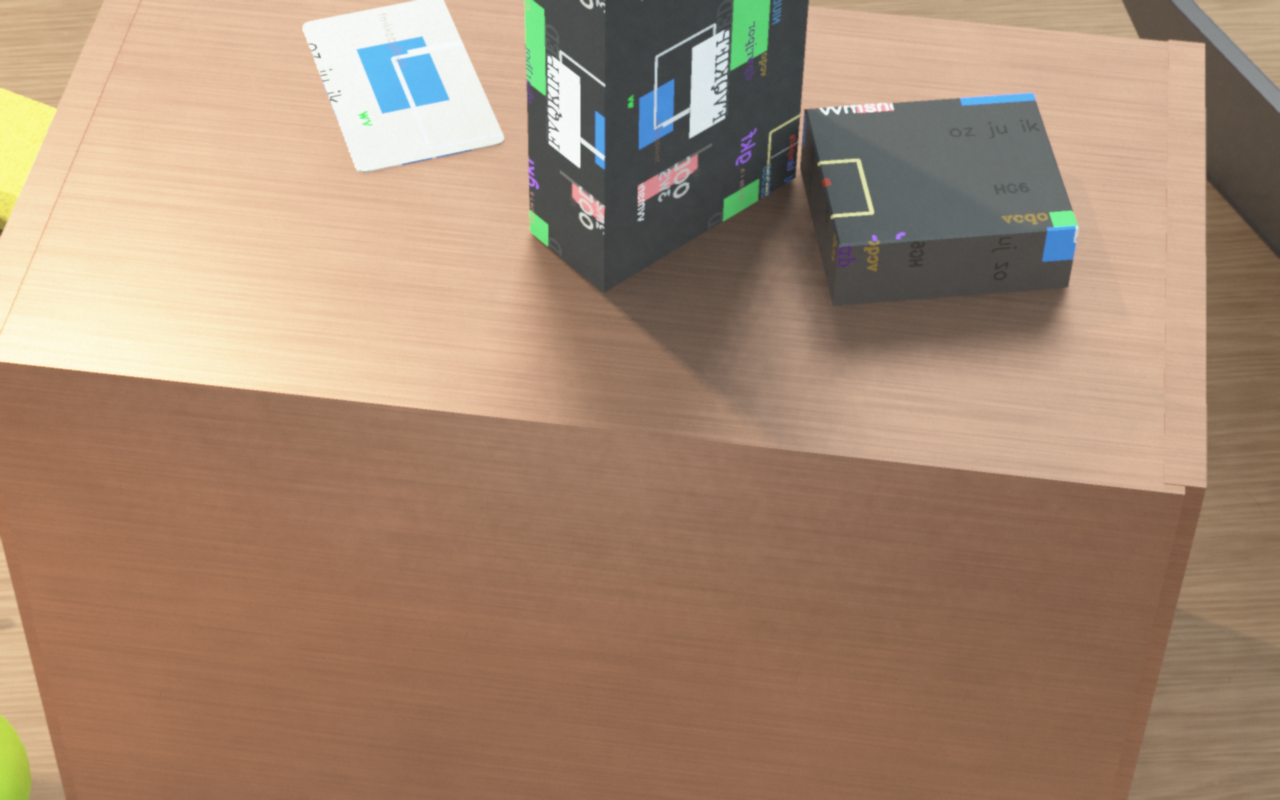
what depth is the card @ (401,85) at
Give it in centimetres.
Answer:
It's roughly 98.0 centimeters from the lens.
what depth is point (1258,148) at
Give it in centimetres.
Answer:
It's roughly 123.5 centimeters from the lens.
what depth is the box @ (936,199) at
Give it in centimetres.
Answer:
It's roughly 90.1 centimeters from the lens.
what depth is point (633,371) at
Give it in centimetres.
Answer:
It's roughly 88.5 centimeters from the lens.
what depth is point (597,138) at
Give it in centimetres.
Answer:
It's roughly 86.2 centimeters from the lens.
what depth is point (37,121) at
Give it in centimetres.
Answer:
It's roughly 137.3 centimeters from the lens.
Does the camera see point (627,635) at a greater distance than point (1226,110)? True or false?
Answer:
false
